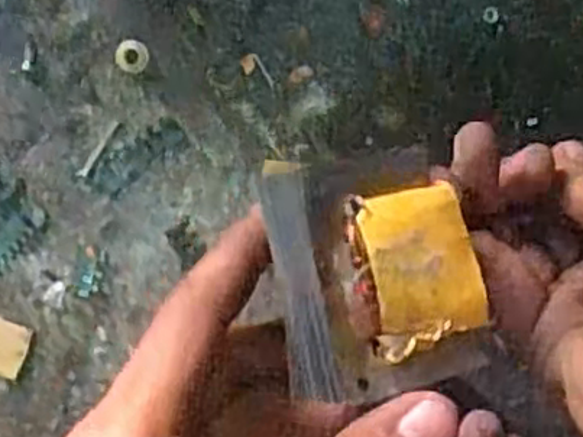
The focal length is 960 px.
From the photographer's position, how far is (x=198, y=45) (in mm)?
432

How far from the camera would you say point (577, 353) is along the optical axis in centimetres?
27.9

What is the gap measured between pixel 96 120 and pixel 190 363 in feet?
0.644

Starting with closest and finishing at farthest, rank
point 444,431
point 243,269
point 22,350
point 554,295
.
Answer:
1. point 444,431
2. point 243,269
3. point 554,295
4. point 22,350

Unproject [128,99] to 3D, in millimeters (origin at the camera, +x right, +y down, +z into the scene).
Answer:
(-73, -53, 427)

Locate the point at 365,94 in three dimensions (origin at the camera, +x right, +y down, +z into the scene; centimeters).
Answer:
(3.4, -5.7, 43.5)

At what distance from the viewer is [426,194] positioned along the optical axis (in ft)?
0.893

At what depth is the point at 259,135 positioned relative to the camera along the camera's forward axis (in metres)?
0.434

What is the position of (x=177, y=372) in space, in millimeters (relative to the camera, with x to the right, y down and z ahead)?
(-30, 40, 253)

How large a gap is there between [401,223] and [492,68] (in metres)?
0.205

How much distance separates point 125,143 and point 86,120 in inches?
0.78

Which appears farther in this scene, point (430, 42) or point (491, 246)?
point (430, 42)

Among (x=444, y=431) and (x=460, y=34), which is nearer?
(x=444, y=431)

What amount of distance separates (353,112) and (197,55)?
7.5 centimetres

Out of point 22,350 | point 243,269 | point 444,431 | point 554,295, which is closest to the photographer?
point 444,431

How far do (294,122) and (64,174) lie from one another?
0.104 m

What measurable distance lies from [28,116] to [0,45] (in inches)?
1.30

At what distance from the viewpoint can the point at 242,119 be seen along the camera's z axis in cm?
43.5

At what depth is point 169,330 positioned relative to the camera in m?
0.261

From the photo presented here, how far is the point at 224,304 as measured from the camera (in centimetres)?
26.9

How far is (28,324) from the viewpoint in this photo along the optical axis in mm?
417

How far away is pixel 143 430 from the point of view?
23.9 cm

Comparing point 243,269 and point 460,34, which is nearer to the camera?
point 243,269
